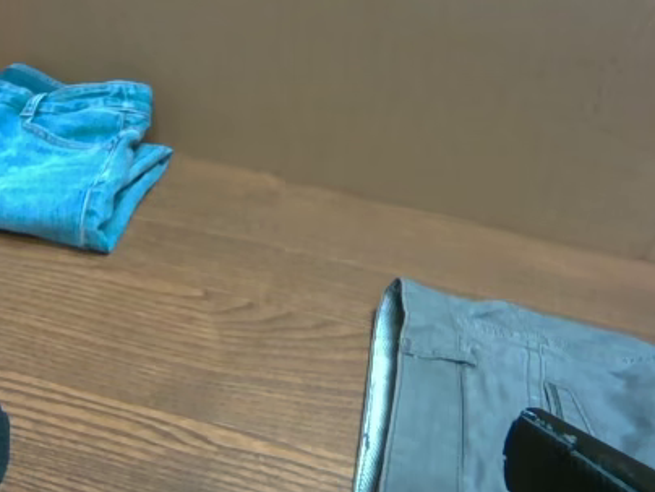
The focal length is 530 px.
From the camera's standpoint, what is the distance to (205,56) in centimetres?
55.8

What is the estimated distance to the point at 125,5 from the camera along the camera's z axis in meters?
0.536

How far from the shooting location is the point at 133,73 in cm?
57.3

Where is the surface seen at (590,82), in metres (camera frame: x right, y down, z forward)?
(0.259, -0.163, 0.555)

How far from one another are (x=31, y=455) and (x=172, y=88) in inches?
17.13

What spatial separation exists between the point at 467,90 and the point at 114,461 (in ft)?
1.570

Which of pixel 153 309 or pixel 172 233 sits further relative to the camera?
pixel 172 233

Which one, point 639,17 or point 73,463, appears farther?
point 639,17

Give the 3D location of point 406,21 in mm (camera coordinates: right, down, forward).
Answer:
(76, -222, 531)

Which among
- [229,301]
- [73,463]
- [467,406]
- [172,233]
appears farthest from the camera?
[172,233]

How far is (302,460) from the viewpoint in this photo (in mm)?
292

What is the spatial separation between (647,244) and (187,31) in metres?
0.566

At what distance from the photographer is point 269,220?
0.525 meters

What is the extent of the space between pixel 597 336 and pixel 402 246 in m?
0.184

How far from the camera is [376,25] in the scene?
1.750ft

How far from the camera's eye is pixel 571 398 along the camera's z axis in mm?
374

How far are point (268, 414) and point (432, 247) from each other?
0.295 m

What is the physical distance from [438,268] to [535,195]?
0.178m

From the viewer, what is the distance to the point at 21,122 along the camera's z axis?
49.0cm

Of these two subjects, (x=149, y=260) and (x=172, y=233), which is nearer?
(x=149, y=260)

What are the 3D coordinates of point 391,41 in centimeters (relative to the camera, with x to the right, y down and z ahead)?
(6.3, -20.7, 54.1)

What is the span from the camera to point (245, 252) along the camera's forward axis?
1.520 ft

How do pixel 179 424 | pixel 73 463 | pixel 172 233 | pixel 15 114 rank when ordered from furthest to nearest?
pixel 15 114 > pixel 172 233 > pixel 179 424 > pixel 73 463
